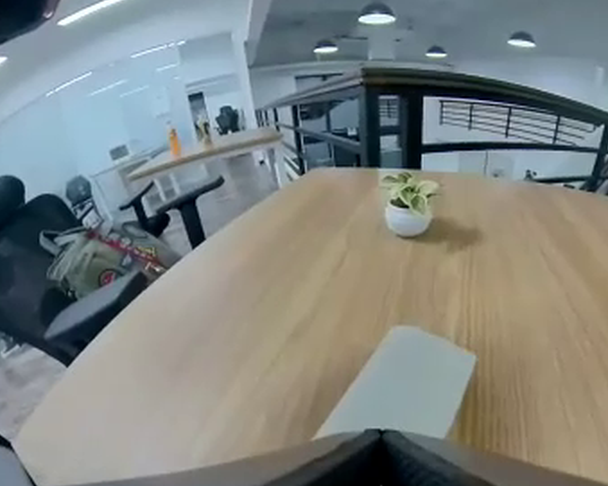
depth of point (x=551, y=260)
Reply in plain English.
In camera coordinates, point (x=551, y=260) has a depth of 24.7 cm.
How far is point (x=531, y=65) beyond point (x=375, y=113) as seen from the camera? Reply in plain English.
The additional distance from the camera to point (x=531, y=65), beyond point (x=375, y=113), is 266.0 cm.
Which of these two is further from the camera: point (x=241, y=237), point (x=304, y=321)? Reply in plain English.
Given point (x=241, y=237) and point (x=304, y=321), the farther one from the lens is point (x=241, y=237).
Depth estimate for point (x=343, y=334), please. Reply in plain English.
In camera coordinates, point (x=343, y=334) has a depth of 22.0 cm.
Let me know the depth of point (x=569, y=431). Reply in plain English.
The distance between the lens and point (x=569, y=431) is 9.0 cm.
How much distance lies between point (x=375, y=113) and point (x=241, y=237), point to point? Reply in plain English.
The distance of point (x=375, y=113) from point (x=241, y=237) is about 57.3 cm.
